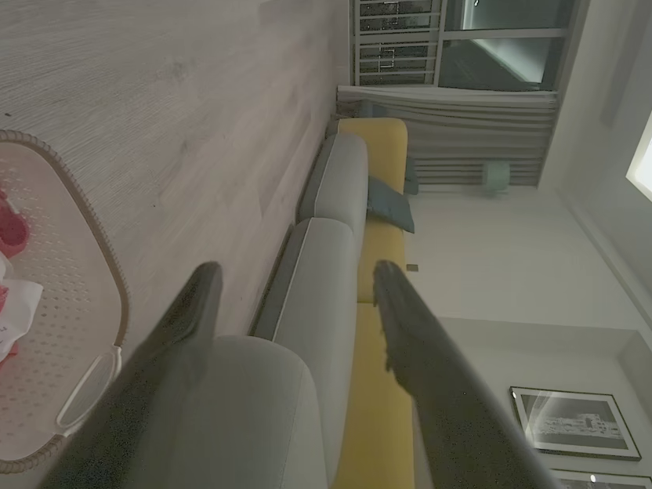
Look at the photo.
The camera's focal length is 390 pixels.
Q: How much distance separates the camera from the grey-and-yellow sofa at (340, 188)? Use a full sentence.
A: In camera coordinates, the grey-and-yellow sofa at (340, 188) has a depth of 2.31 meters.
